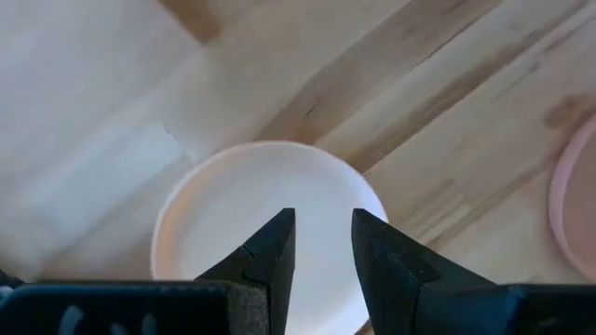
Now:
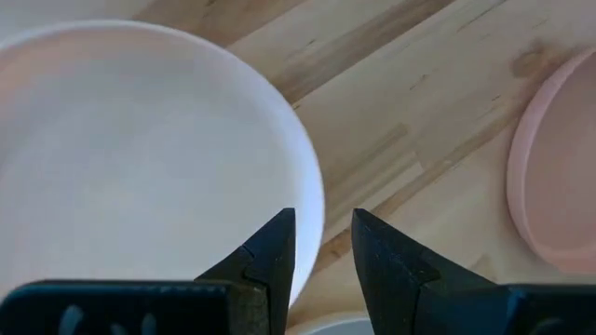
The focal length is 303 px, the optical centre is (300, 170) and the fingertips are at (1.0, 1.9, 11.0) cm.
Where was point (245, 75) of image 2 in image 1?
[326, 161]
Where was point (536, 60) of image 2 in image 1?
[568, 113]
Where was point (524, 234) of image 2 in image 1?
[568, 255]
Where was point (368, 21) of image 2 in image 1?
[418, 106]
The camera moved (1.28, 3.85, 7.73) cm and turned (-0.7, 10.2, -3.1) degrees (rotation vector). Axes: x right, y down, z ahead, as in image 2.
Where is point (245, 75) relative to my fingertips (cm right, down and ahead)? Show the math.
Same point in image 1: (326, 161)
Lens distortion: small
Corrected for the turn = (326, 161) rotated by (0.7, -10.2, 3.1) degrees = (272, 157)
Disparity in y = 157 - 75 = 82 px
Pixels from centre = 157 - 170 = -13 px
Depth = (focal length * move down - pixels from centre * move ahead) / disparity = (303 * 3.85 - (-13) * 7.73) / 82 = (1166.55 - (-100.49)) / 82 = 1267.04 / 82 = 15.5 cm
Right of the camera = (x - centre x) * depth / focal length = (245 - 300) * 15.5 / 303 = -2.8 cm
Down from the camera = (y - centre y) * depth / focal length = (75 - 170) * 15.5 / 303 = -4.9 cm
Offset = (right, down, depth) - fingertips = (-2.8, -4.9, 15.5) - (1.0, 1.9, 11.0) = (-3.8, -6.8, 4.5) cm
Between the fingers? no
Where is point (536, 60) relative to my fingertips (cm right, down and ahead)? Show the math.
Same point in image 1: (568, 113)
Lens distortion: small
Corrected for the turn = (568, 113) rotated by (0.7, -10.2, 3.1) degrees = (487, 128)
Disparity in y = 128 - 60 = 68 px
Pixels from centre = 128 - 170 = -42 px
Depth = (focal length * move down - pixels from centre * move ahead) / disparity = (303 * 3.85 - (-42) * 7.73) / 68 = (1166.55 - (-324.66)) / 68 = 1491.21 / 68 = 21.9 cm
Right of the camera ~ 17.4 cm
Down from the camera ~ -8.1 cm
Offset = (right, down, depth) - fingertips = (17.4, -8.1, 21.9) - (1.0, 1.9, 11.0) = (16.4, -10.0, 10.9) cm
Between the fingers? no
